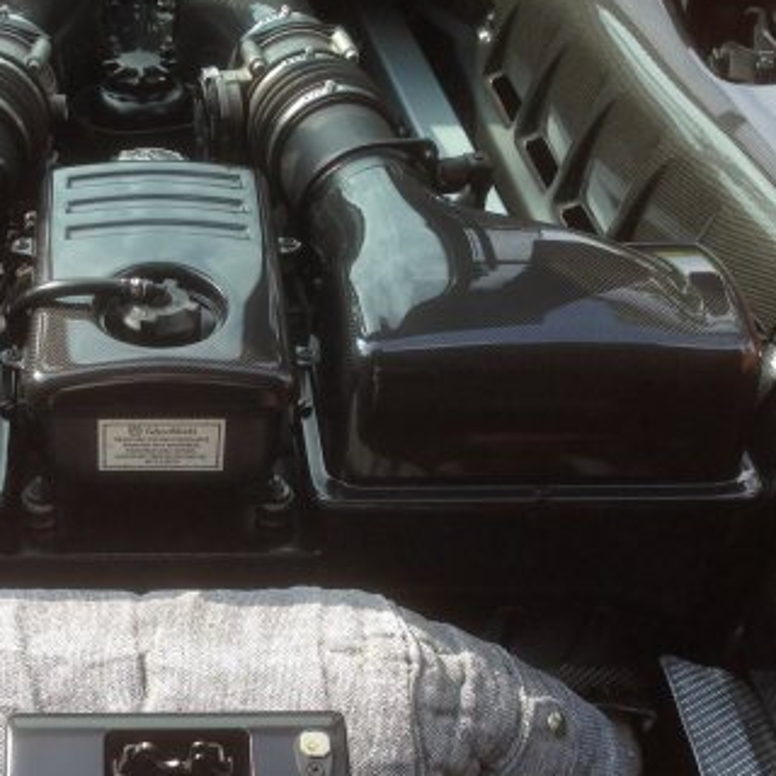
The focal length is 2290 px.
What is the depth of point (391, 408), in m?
1.787
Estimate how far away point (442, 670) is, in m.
1.586
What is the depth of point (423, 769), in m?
1.560
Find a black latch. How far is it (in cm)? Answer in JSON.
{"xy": [175, 767], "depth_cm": 142.2}
